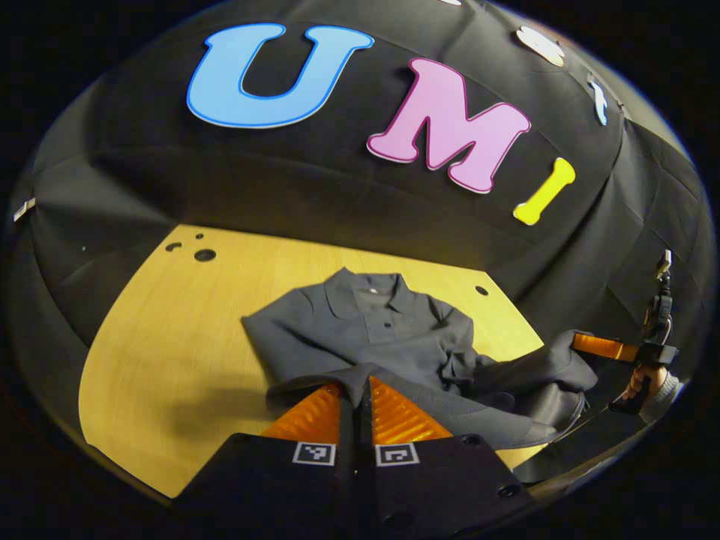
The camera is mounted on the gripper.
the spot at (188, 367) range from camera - 26.7 cm
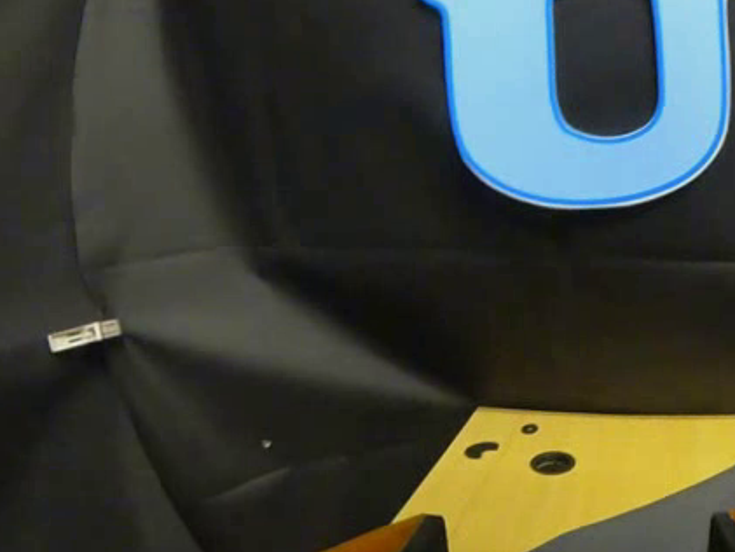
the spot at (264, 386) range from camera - 74.8 cm
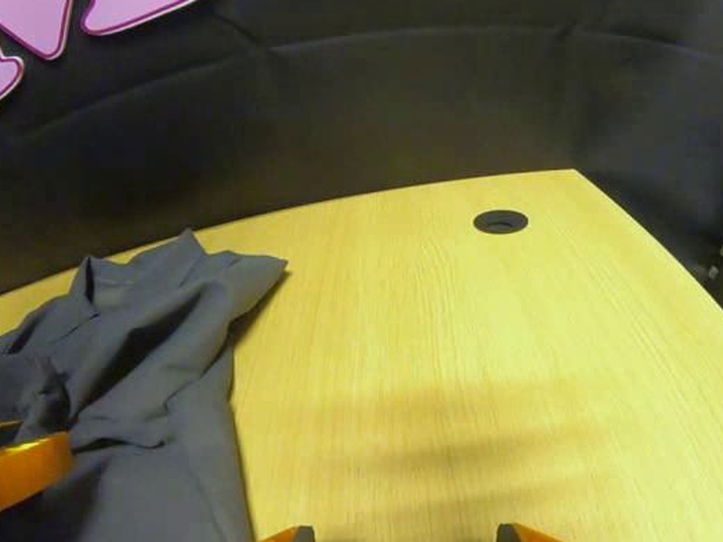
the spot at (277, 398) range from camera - 28.7 cm
